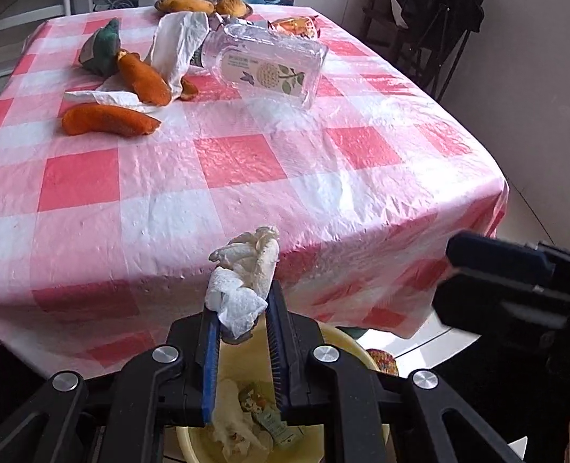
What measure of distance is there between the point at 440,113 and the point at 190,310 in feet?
1.115

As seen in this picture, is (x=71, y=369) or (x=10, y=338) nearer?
(x=10, y=338)

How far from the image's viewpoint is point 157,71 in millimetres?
248

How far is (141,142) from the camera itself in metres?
0.214

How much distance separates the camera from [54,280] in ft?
0.450

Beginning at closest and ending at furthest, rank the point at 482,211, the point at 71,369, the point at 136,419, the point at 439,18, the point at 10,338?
1. the point at 136,419
2. the point at 10,338
3. the point at 71,369
4. the point at 482,211
5. the point at 439,18

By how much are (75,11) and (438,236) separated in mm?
1350

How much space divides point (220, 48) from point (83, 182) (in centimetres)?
16.7

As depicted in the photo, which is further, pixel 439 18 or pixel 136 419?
pixel 439 18

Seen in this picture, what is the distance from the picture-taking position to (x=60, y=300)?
140 millimetres

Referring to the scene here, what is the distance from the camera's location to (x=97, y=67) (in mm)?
250

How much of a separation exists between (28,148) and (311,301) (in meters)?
0.288

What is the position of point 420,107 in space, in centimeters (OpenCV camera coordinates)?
(16.0, -13.8, 33.9)

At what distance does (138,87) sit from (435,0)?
116.3 cm

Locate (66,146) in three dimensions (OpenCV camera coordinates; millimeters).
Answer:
(-157, -61, 195)

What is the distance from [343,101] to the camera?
0.309 meters

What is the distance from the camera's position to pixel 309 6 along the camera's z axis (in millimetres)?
1213

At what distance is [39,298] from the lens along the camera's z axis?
5.29 inches

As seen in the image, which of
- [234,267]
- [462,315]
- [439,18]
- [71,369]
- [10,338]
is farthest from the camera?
[439,18]

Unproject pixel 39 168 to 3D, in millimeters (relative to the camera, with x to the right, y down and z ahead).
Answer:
(-167, -41, 176)

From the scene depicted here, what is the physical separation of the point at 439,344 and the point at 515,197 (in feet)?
2.679

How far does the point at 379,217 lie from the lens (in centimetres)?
21.7

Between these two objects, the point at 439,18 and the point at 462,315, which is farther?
the point at 439,18
